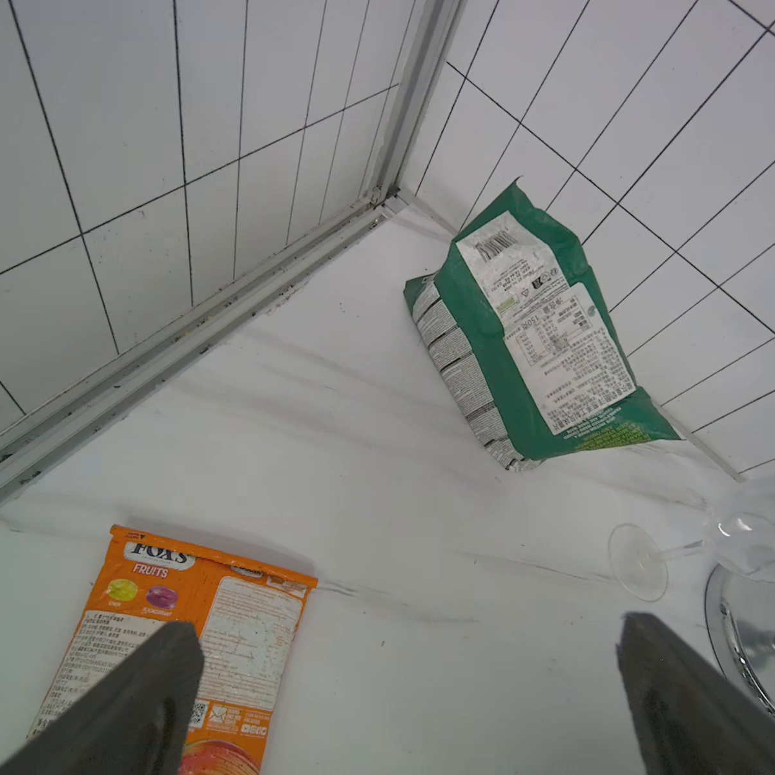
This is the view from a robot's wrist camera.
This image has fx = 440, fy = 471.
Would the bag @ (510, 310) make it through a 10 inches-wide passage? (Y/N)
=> Y.
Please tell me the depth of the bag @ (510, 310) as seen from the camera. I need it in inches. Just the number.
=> 14.6
